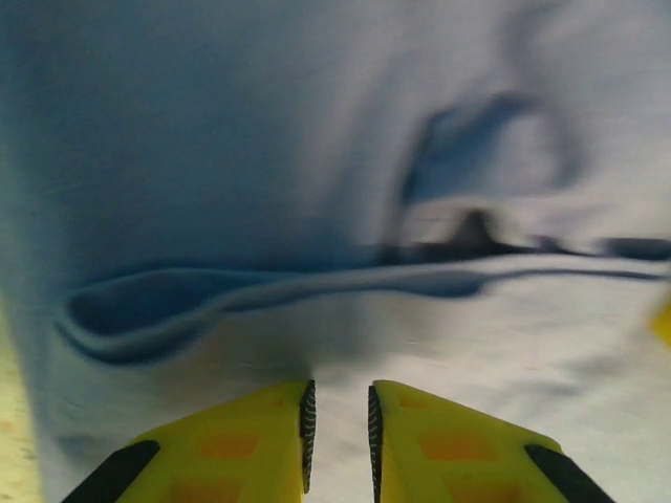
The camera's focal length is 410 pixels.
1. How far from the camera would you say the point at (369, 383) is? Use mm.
119
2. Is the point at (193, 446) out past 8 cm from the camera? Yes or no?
no
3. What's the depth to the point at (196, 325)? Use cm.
9.4
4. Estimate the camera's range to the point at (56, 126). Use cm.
7.6
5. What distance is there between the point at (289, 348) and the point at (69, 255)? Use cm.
5.4
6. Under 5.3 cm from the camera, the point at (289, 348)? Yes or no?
no
